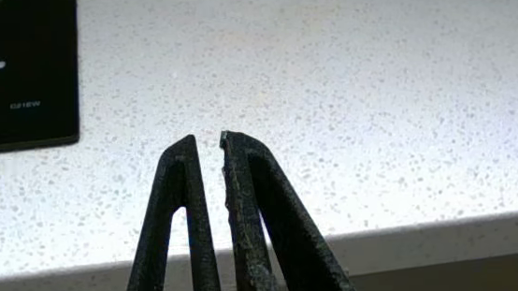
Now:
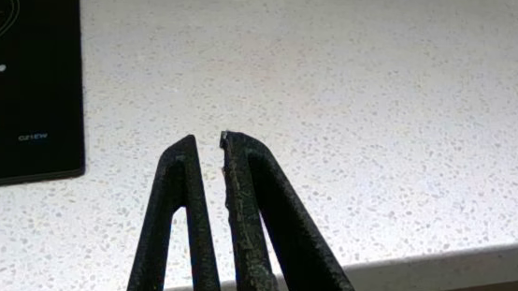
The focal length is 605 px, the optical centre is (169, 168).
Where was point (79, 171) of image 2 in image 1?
[73, 139]
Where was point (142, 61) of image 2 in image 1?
[140, 31]
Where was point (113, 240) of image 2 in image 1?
[108, 208]
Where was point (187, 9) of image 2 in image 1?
out of view
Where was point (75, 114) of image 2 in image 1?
[69, 82]
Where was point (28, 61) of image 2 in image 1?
[21, 32]
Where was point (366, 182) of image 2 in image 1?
[375, 149]
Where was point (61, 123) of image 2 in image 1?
[54, 91]
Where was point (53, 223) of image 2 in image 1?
[45, 190]
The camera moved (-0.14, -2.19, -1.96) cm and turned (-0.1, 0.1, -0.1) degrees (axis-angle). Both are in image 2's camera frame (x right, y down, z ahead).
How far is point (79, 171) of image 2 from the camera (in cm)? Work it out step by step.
Match in image 1: (73, 139)
Lens distortion: small
Corrected for the turn = (73, 139) rotated by (0.1, -0.1, 0.1) degrees = (72, 138)
Shift in y = 138 - 171 = -33 px
Pixels from centre = 138 - 168 = -30 px
Depth = (focal length × move down - pixels from centre × move ahead) / shift = (605 × (-2.19) - (-30) × (-1.96)) / (-33) = (-1324.95 - 58.8) / (-33) = -1383.75 / (-33) = 41.9 cm
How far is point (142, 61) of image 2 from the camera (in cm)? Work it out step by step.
Match in image 1: (140, 31)
Lens distortion: small
Corrected for the turn = (140, 31) rotated by (0.1, -0.1, 0.1) degrees = (139, 30)
Shift in y = 30 - 61 = -31 px
Pixels from centre = 30 - 168 = -138 px
Depth = (focal length × move down - pixels from centre × move ahead) / shift = (605 × (-2.19) - (-138) × (-1.96)) / (-31) = (-1324.95 - 270.48) / (-31) = -1595.43 / (-31) = 51.5 cm
